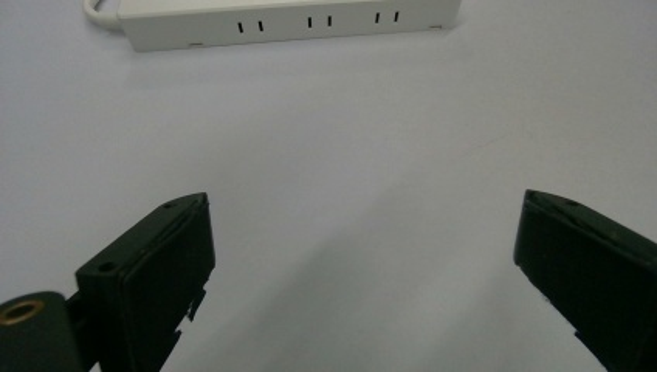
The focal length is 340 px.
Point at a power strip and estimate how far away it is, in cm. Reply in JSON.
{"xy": [287, 22], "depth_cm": 21.2}
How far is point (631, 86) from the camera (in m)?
0.209
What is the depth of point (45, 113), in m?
0.193
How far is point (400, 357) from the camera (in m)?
0.132
